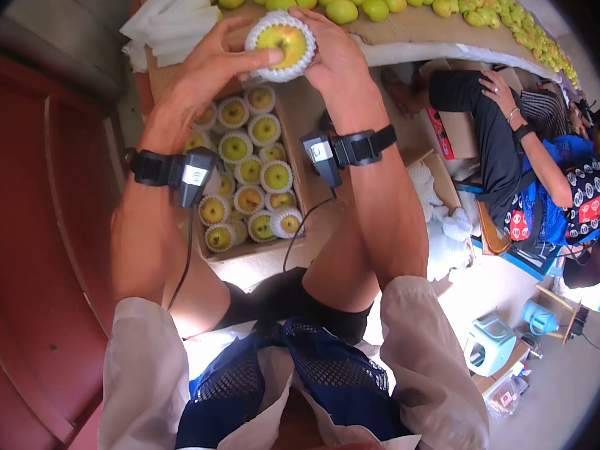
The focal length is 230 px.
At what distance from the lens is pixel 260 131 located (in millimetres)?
520

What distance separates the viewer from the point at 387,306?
259 millimetres

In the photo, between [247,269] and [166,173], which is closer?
[166,173]

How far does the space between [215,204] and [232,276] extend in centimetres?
33.2

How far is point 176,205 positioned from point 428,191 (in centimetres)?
63.2

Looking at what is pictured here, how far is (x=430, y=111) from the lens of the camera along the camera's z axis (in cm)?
76.4

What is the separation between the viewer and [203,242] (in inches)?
21.50

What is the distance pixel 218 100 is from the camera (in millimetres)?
474

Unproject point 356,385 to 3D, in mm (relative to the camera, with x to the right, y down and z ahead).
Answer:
(71, 185, 218)

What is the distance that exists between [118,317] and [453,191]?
80.2 centimetres

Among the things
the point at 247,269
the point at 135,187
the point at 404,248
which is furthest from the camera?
the point at 247,269

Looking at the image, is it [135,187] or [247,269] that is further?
[247,269]

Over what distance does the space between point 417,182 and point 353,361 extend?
44.8 cm

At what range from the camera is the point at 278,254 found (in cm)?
78.6

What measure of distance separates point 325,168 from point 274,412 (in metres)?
0.254

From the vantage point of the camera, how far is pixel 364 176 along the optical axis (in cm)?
25.1

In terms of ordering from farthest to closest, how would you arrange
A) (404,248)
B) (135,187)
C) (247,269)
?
(247,269) → (404,248) → (135,187)

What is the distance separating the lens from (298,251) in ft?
2.649

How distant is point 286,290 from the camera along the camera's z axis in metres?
0.507

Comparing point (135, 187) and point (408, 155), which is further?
point (408, 155)

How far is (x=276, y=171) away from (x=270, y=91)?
202 millimetres

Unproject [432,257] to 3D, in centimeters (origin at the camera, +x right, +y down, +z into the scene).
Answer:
(43.5, 10.0, 66.5)

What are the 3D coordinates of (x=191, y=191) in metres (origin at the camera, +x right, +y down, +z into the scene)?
(-0.121, -0.039, 0.239)
